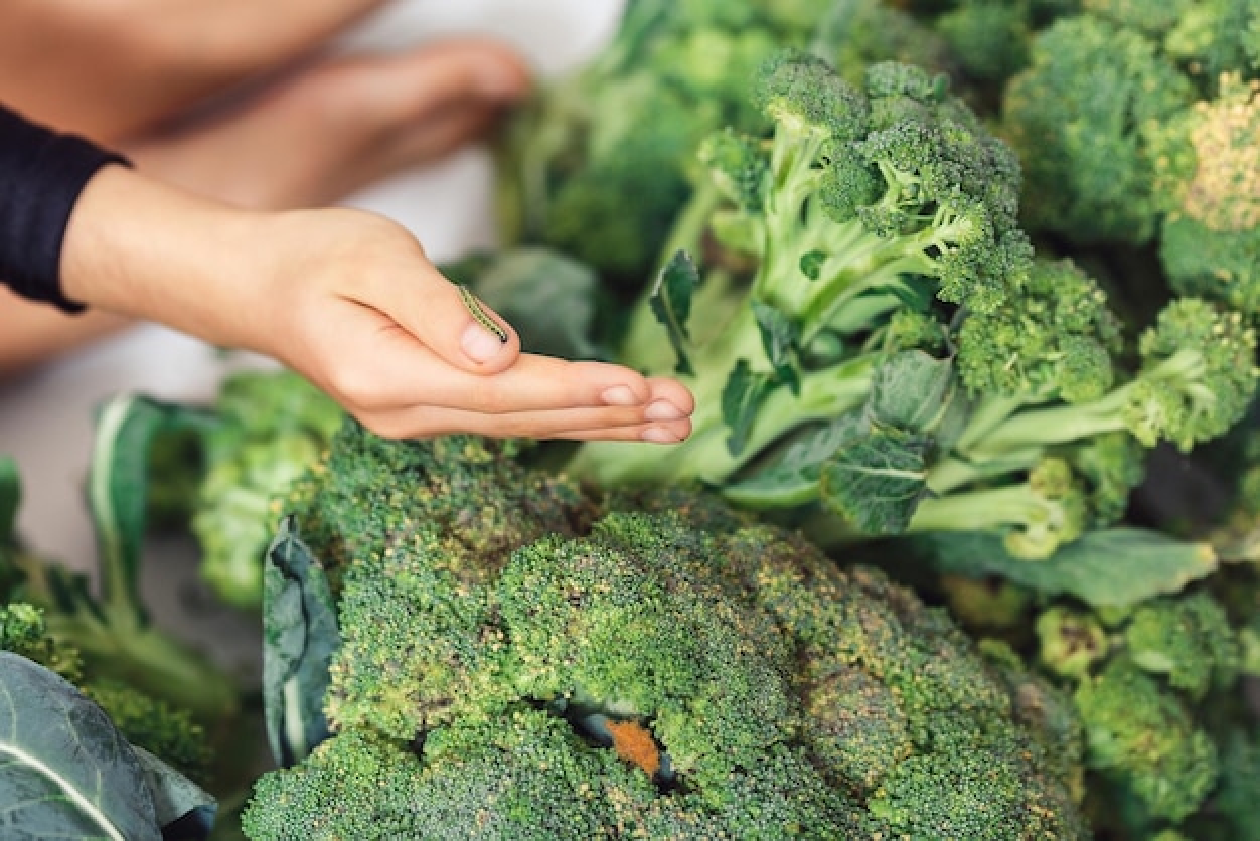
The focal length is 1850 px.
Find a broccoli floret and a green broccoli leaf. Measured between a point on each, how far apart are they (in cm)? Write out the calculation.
Broccoli floret: pixel (820, 260), depth ≈ 58.3 cm
Green broccoli leaf: pixel (1079, 564), depth ≈ 63.2 cm
Difference in the image plane ≈ 13.7 cm
Depth difference = 63.2 - 58.3 = 4.9 cm
Total distance = √(difference in the image plane² + depth difference²) = √(13.7² + 4.9²) = 14.5 cm
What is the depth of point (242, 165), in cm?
81.2
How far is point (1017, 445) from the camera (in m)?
0.612
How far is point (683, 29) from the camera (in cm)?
79.3
